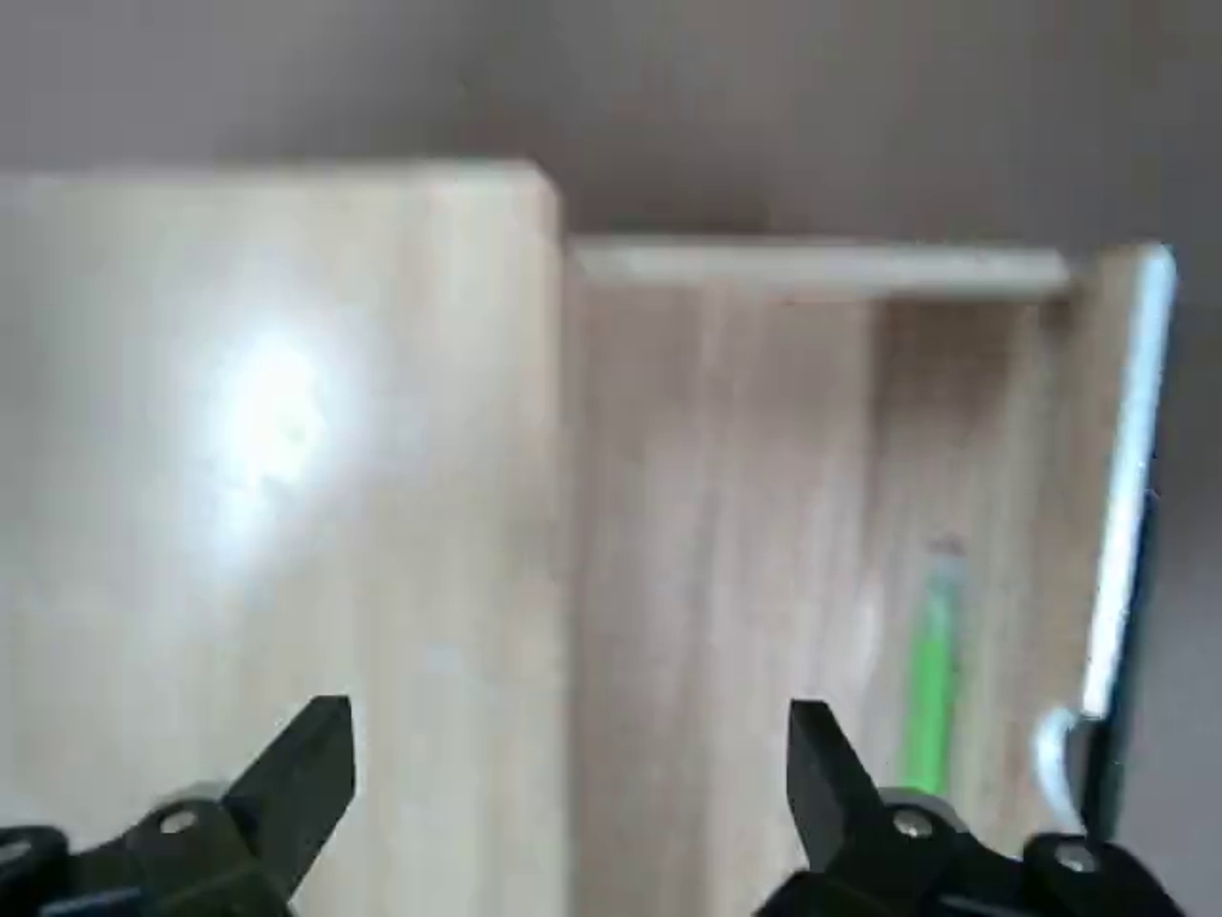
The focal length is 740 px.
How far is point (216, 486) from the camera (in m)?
0.20
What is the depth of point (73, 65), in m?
0.38
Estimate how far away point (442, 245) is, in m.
0.19
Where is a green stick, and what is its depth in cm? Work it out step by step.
Position in the image: (930, 667)
Endpoints: (907, 665), (960, 668)
Apparent size = √((960 - 907)² + (668 - 665)²) = 53 px
Physical size ≈ 2.2 cm
Depth = focal length × physical size / apparent size = 740 × 2.2 / 53 = 30.7 cm
